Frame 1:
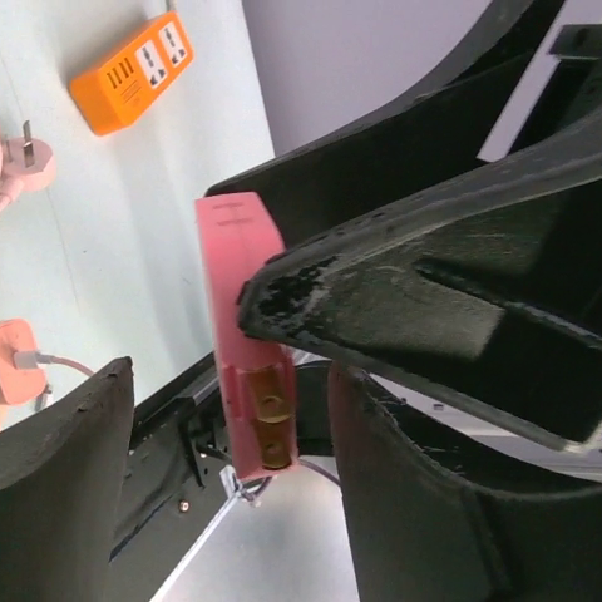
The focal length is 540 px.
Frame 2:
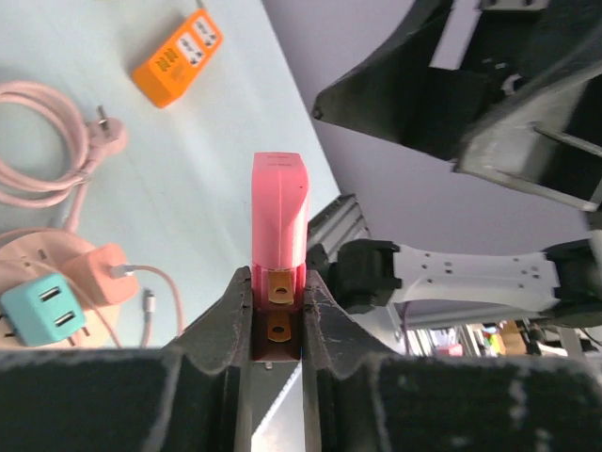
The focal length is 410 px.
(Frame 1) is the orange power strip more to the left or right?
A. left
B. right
A
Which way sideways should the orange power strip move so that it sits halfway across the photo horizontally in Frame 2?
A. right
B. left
A
